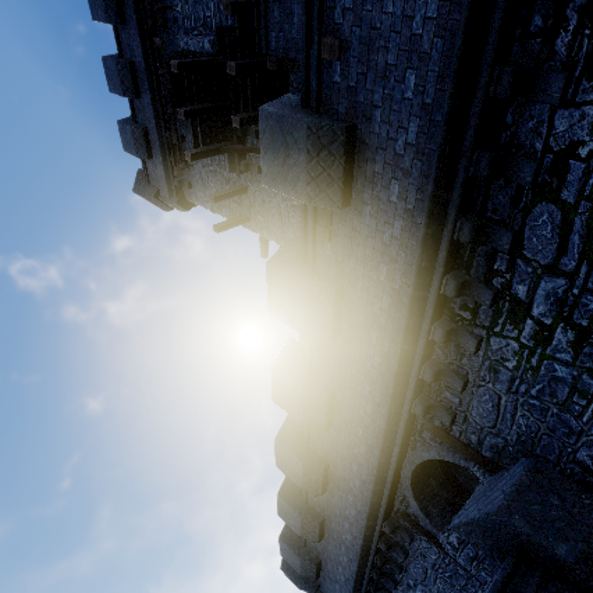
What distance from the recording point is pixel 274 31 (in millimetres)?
11502

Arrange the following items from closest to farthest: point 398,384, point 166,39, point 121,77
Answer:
1. point 398,384
2. point 166,39
3. point 121,77

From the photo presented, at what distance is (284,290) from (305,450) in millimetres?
5584

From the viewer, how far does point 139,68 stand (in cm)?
1976

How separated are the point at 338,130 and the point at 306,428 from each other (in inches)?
315

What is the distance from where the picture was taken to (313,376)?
11.0 m

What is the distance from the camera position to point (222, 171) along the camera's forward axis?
63.2 ft

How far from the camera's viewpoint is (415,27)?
6157 millimetres

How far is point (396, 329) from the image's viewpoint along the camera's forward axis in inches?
331

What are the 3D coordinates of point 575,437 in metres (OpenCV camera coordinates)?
(4.71, 2.38, 7.01)

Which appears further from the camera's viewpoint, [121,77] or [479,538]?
[121,77]

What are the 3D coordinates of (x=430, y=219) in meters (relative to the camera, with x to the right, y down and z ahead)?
(2.12, -1.17, 6.99)

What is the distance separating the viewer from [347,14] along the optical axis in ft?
22.4

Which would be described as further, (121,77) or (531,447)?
(121,77)

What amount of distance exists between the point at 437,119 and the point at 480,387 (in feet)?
15.5

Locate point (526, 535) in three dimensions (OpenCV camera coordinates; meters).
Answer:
(3.42, 3.53, 6.04)

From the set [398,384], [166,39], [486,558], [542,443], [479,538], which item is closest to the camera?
[479,538]

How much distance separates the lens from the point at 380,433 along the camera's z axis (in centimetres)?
1003

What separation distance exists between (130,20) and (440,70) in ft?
55.7

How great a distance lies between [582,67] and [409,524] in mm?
10485

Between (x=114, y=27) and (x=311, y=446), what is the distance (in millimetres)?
18314

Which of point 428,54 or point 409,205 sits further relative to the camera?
point 409,205

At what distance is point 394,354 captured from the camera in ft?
28.6
